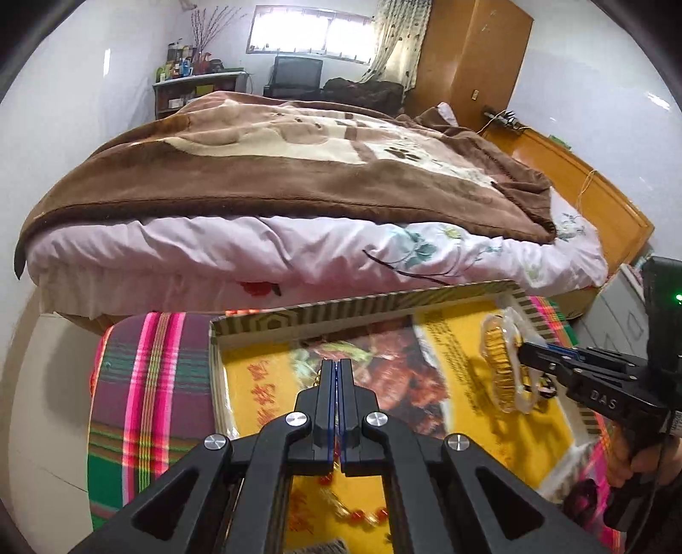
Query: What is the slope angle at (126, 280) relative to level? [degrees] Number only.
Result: 75
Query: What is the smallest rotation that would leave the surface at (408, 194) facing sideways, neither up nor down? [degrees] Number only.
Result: 84
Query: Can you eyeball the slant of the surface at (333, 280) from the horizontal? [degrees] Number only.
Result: 68
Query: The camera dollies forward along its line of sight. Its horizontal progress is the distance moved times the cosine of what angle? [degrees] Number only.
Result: 44
